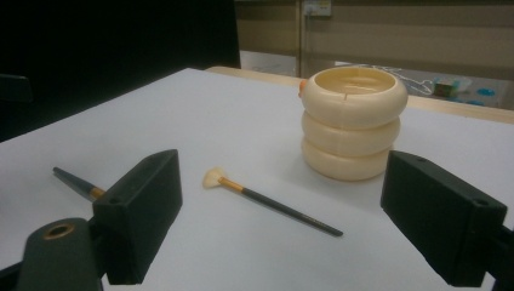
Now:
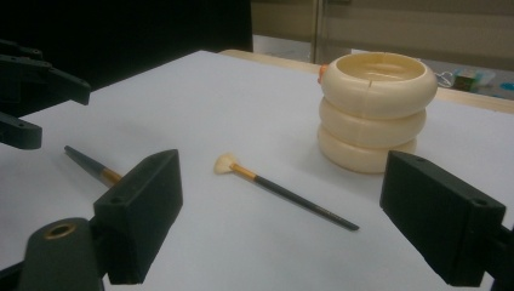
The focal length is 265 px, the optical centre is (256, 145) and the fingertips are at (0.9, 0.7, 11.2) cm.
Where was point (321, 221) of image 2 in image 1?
[307, 229]
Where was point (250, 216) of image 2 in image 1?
[239, 227]
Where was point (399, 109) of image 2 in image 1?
[374, 119]
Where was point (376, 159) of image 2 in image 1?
[356, 167]
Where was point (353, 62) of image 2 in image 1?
[330, 76]
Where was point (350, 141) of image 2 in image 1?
[332, 151]
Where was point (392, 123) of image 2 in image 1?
[368, 132]
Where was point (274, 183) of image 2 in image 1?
[260, 195]
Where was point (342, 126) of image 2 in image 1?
[323, 137]
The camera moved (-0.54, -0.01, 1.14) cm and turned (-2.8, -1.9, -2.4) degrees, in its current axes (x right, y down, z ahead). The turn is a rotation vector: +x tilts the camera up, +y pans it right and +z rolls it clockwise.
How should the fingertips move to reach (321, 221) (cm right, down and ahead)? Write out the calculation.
In image 1: (307, 229)
Lens distortion: small
Corrected for the turn = (307, 229) rotated by (2.8, 1.9, 2.4) degrees = (312, 218)
Disparity in x = 312 − 321 = -9 px, too small to triangulate
Estimated depth ≈ 23.3 cm
Right of the camera = (x − centre x) × depth ÷ focal length = (321 − 256) × 23.3 ÷ 265 = 5.7 cm
Down from the camera = (y − centre y) × depth ÷ focal length = (221 − 145) × 23.3 ÷ 265 = 6.7 cm
From the fingertips = (right, down, depth) − fingertips = (5.7, 6.7, 23.3) − (0.9, 0.7, 11.2) = (4.8, 6.0, 12.1) cm
Between the fingers? no
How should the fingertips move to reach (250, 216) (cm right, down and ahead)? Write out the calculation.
In image 1: (239, 227)
Lens distortion: small
Corrected for the turn = (239, 227) rotated by (2.8, 1.9, 2.4) degrees = (245, 212)
Disparity in x = 245 − 250 = -5 px, too small to triangulate
Estimated depth ≈ 24.4 cm
Right of the camera = (x − centre x) × depth ÷ focal length = (250 − 256) × 24.4 ÷ 265 = -0.6 cm
Down from the camera = (y − centre y) × depth ÷ focal length = (216 − 145) × 24.4 ÷ 265 = 6.5 cm
From the fingertips = (right, down, depth) − fingertips = (-0.6, 6.5, 24.4) − (0.9, 0.7, 11.2) = (-1.5, 5.8, 13.2) cm
Between the fingers? no
